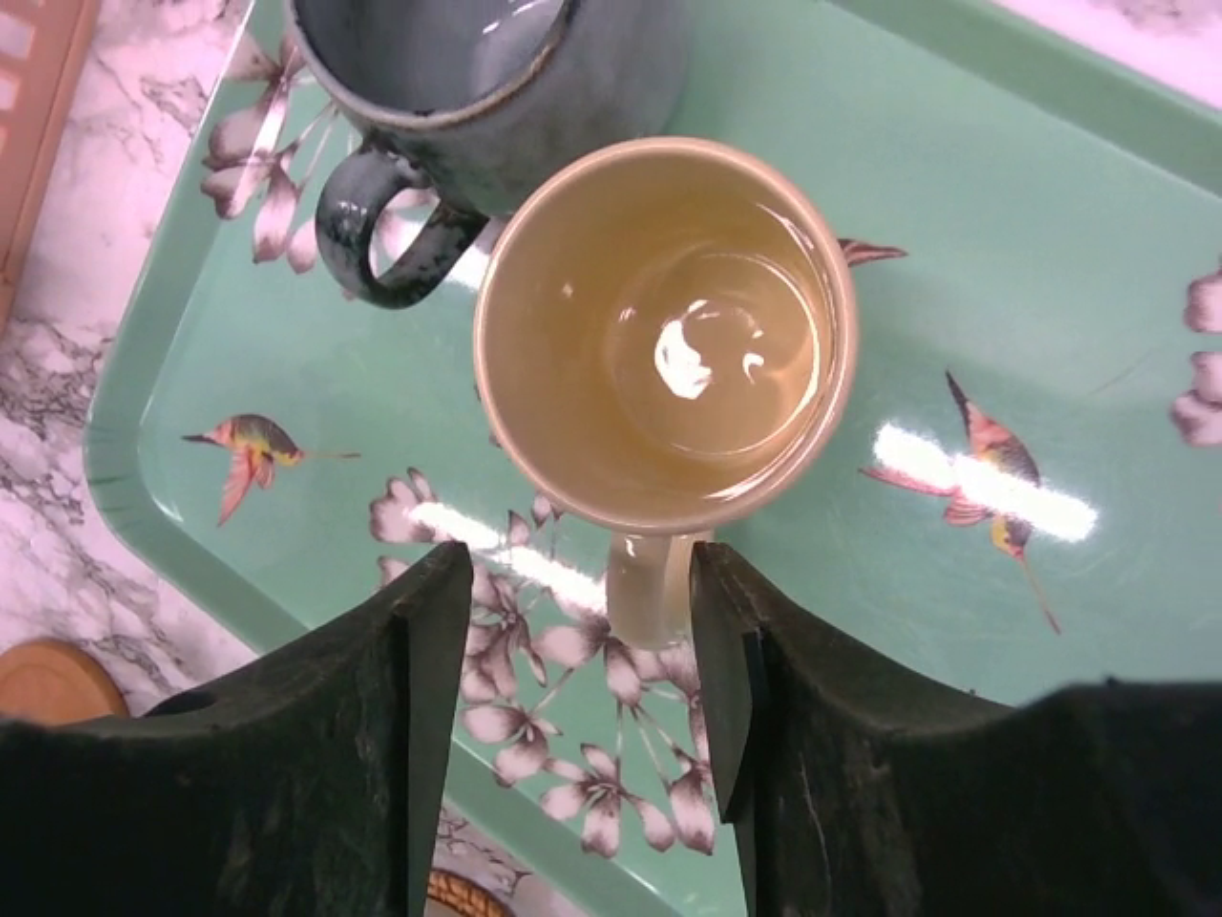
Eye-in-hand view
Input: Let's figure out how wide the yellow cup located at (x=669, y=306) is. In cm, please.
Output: Close to 8.0 cm.
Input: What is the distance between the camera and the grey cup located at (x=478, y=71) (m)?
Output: Looks like 0.246 m.
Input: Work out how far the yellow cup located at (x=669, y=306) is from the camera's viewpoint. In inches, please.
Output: I'd estimate 8.7 in.
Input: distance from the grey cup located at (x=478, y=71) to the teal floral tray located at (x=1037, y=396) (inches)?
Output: Around 8.0 in.
